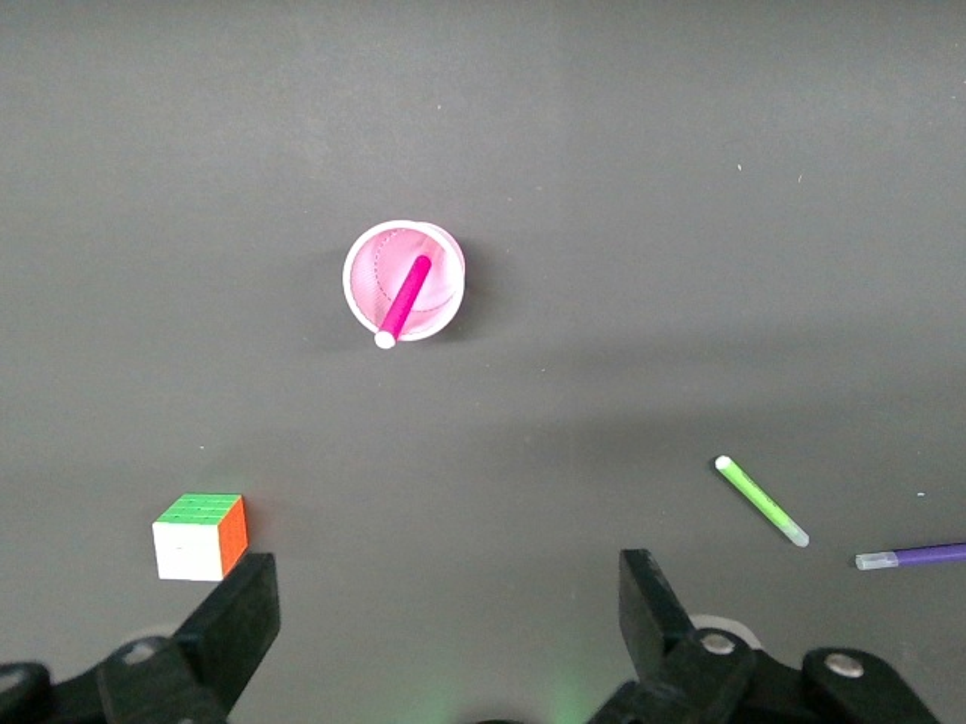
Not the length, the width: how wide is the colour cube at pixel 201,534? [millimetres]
It measures about 86 mm.
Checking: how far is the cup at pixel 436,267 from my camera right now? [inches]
Close to 20.6 in.
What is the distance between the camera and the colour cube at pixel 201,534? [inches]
About 21.3 in.
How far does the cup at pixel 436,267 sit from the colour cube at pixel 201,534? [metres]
My estimate is 0.330 m.
